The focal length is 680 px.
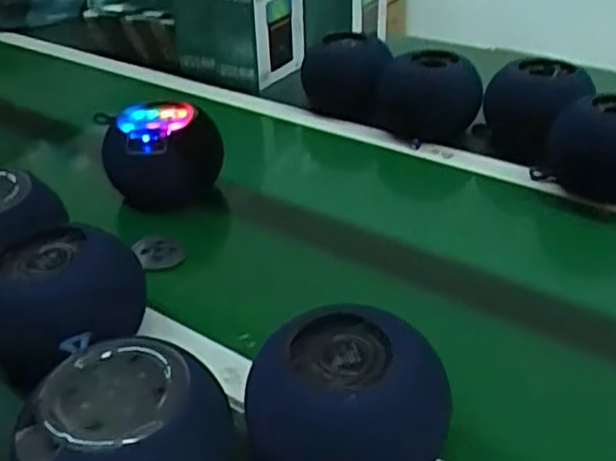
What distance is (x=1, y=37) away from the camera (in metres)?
1.450

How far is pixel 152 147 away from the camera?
2.408ft

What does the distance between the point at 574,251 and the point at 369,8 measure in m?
0.522

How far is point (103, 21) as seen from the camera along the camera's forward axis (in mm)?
1181

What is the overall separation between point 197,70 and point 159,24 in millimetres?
118

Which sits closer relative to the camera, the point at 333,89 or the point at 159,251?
the point at 159,251

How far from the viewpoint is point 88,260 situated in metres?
0.607

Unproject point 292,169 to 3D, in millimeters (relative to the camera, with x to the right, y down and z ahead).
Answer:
(-29, -112, 1259)

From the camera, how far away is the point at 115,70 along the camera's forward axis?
127.2 cm

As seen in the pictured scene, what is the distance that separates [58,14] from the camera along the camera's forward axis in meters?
1.368

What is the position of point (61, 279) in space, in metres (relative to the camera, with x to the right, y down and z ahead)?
(-0.220, 0.043, 0.607)

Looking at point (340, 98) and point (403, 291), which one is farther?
point (340, 98)

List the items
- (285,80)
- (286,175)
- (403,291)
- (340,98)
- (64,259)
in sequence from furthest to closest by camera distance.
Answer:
1. (286,175)
2. (285,80)
3. (340,98)
4. (403,291)
5. (64,259)

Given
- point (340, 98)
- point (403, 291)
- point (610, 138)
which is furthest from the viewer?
point (340, 98)

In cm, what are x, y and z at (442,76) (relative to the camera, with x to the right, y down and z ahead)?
(17.4, -20.1, 88.8)

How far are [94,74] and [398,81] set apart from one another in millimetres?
624

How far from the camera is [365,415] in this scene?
1.407 feet

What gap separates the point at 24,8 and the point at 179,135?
89.0 cm

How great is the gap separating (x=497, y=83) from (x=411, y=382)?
561mm

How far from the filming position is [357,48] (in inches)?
36.19

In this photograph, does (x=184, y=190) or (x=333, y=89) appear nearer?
(x=184, y=190)

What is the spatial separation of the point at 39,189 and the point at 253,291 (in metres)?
0.246

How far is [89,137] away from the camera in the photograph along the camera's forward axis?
1.048 metres
